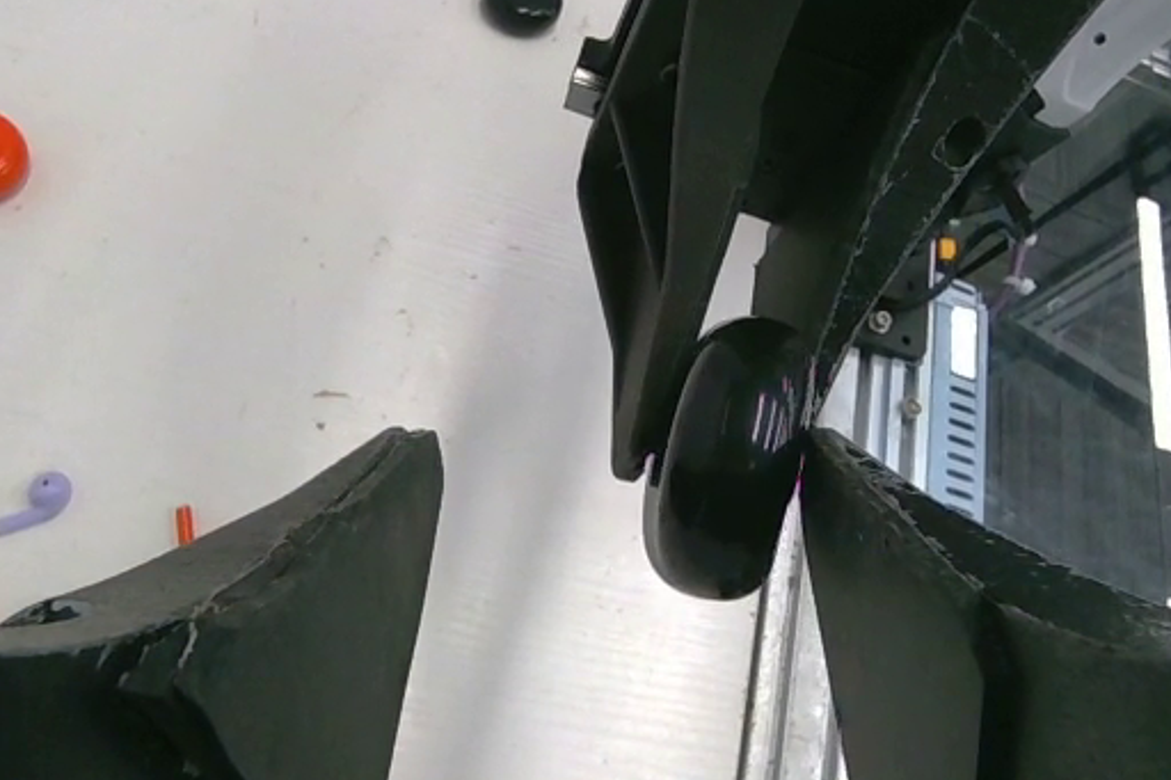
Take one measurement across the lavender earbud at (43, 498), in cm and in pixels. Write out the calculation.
Physical span ≈ 3.2 cm
Endpoints: (8, 534), (66, 476)
Apparent span = sqrt((66 - 8)^2 + (534 - 476)^2) = 82 px
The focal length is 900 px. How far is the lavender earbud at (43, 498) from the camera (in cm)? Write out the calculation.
Depth = focal length * physical span / apparent span = 900 * 3.2 / 82 = 35.1 cm
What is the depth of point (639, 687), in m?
0.42
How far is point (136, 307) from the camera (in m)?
0.42
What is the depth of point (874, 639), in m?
0.10
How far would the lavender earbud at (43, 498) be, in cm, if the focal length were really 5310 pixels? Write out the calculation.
Depth = focal length * physical span / apparent span = 5310 * 3.2 / 82 = 207.2 cm
